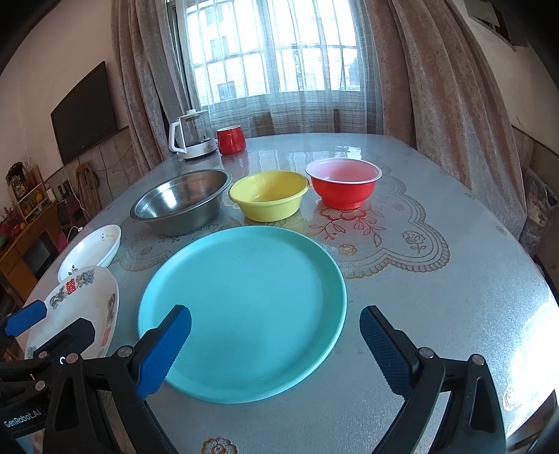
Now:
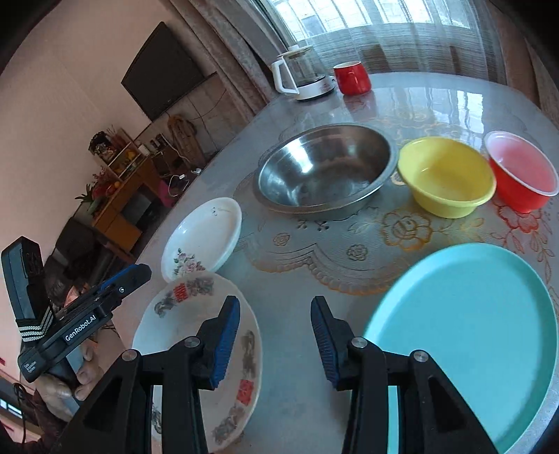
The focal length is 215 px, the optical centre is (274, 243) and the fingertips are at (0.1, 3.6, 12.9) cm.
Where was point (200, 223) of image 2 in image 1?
[90, 245]
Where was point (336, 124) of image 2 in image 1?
[197, 171]
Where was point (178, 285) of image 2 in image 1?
[69, 280]
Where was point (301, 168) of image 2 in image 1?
[168, 205]
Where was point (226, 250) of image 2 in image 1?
[106, 255]
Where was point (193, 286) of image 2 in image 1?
[80, 279]
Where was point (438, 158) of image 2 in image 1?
[269, 187]
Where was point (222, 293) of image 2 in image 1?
[98, 277]
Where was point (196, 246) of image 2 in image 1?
[86, 262]
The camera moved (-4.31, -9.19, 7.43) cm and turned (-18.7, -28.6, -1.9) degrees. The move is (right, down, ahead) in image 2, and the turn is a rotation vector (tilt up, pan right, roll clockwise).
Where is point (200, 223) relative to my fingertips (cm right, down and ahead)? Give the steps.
Match in image 1: (90, 245)
Lens distortion: too large to triangulate
Estimated depth ≈ 34.7 cm
Right of the camera ≈ -12.6 cm
Down from the camera ≈ -3.5 cm
Offset = (right, down, depth) - fingertips = (-12.6, -3.5, 34.7) - (0.1, 3.6, 12.9) = (-12.7, -7.1, 21.8) cm
Between the fingers? no
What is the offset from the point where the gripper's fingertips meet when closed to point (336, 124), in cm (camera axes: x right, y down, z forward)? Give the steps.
Match in image 1: (197, 171)
Lens distortion: too large to triangulate
Estimated depth ≈ 25.8 cm
Right of the camera ≈ 8.6 cm
Down from the camera ≈ -16.7 cm
Offset = (right, down, depth) - fingertips = (8.6, -16.7, 25.8) - (0.1, 3.6, 12.9) = (8.5, -20.3, 12.9) cm
Between the fingers? no
